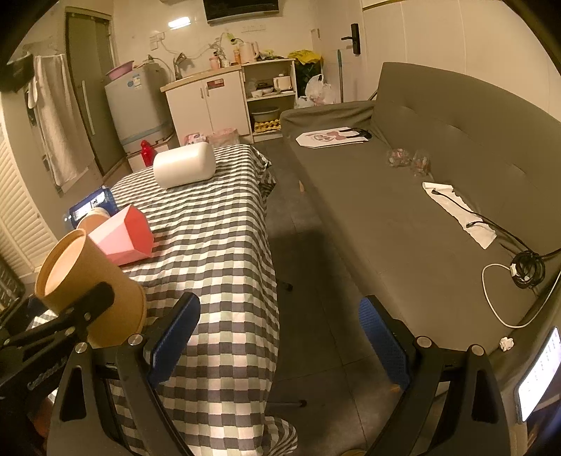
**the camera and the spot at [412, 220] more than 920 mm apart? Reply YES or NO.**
NO.

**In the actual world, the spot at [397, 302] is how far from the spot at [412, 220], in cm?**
26.0 cm.

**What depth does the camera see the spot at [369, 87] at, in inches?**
42.9 in.

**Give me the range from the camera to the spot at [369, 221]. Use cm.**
52.9 cm.

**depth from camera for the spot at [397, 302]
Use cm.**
36.1 cm.

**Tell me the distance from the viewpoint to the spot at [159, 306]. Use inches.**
7.0 in.

